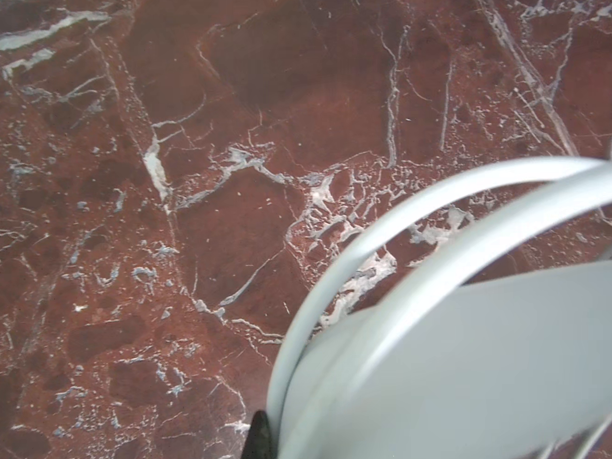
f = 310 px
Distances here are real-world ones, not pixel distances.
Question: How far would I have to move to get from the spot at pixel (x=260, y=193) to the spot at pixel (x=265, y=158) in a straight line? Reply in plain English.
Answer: That's roughly 1.0 inches.

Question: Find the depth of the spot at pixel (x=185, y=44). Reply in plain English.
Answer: 9.1 inches from the camera.

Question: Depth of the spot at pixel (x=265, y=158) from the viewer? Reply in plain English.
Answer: I'd estimate 9.1 inches.

